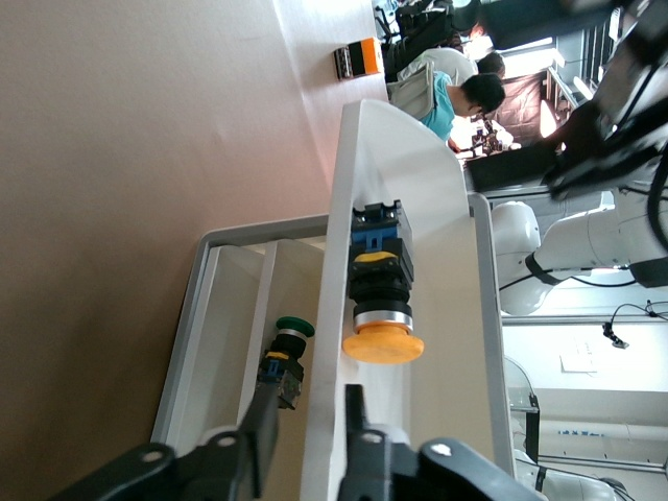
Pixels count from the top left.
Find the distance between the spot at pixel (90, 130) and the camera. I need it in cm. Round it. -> 31 cm
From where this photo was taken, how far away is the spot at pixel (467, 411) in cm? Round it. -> 28 cm
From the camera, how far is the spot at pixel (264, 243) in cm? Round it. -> 41 cm
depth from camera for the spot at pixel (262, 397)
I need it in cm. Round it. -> 15 cm
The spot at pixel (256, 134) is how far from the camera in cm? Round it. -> 55 cm
